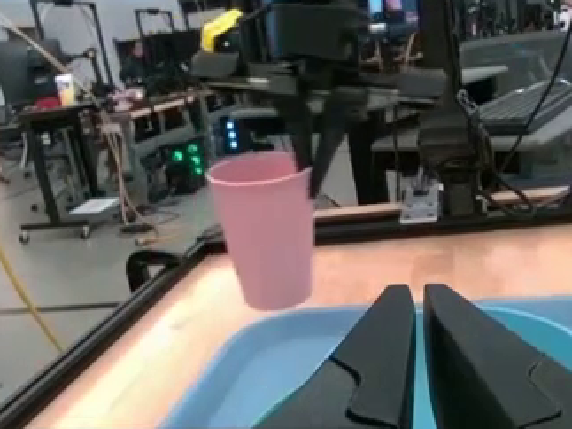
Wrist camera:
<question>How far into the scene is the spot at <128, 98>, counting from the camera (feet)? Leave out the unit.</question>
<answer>15.4</answer>
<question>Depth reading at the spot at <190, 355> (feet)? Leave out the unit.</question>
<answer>1.9</answer>
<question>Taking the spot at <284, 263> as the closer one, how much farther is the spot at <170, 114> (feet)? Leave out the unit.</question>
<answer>15.6</answer>
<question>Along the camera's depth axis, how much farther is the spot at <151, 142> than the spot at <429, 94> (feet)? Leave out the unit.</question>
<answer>14.7</answer>
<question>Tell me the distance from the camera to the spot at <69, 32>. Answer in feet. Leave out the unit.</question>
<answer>17.2</answer>
